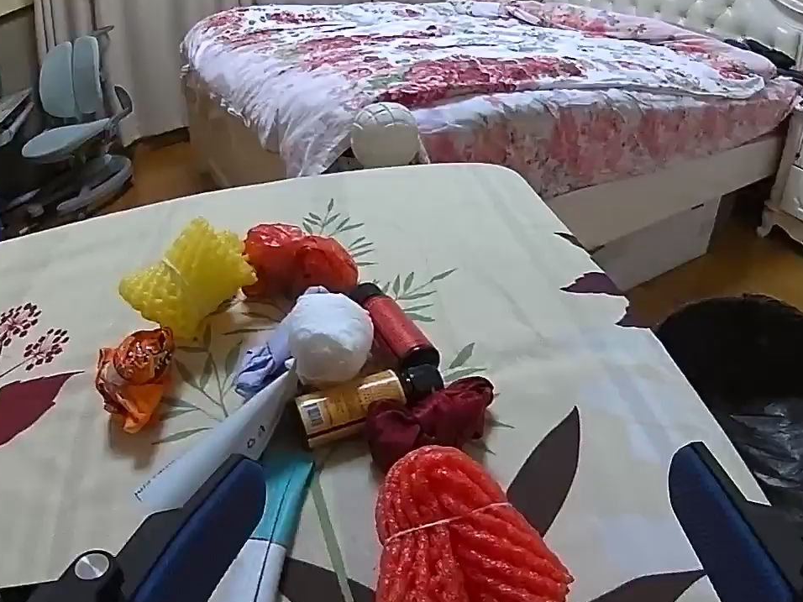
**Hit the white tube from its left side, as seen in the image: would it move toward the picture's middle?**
Yes.

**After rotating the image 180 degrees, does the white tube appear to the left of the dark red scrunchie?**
No.

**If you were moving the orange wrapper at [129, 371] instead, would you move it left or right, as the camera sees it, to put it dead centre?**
Right.

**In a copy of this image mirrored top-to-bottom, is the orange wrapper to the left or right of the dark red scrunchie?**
Left.

